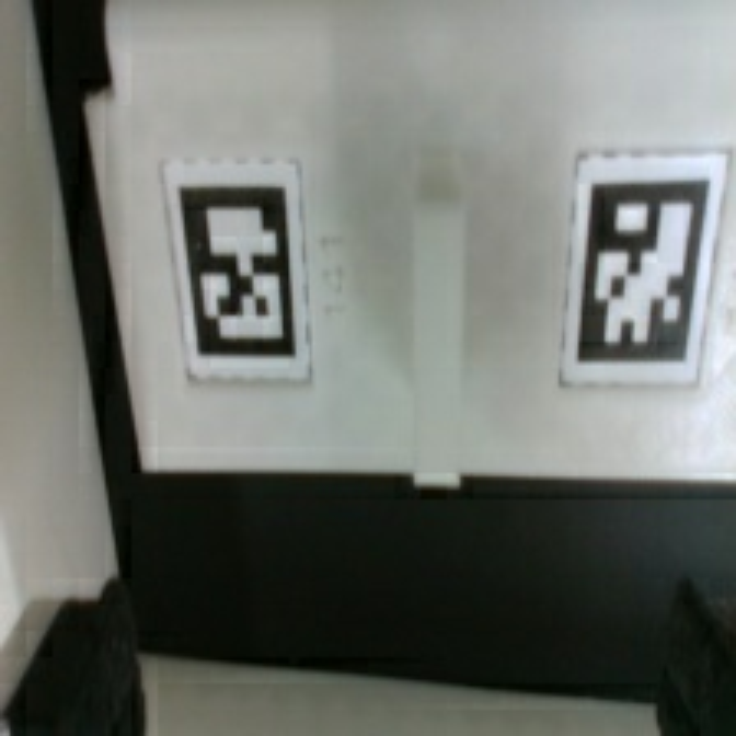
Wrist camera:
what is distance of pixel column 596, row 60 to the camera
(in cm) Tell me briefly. From the lens, pixel column 596, row 60 is about 8.7cm away.
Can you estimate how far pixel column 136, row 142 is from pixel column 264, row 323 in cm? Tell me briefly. As the crow flies, pixel column 264, row 323 to pixel column 136, row 142 is 2.9cm.
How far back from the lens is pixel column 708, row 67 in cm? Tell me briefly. The depth of pixel column 708, row 67 is 8.6cm.
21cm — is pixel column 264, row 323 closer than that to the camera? yes
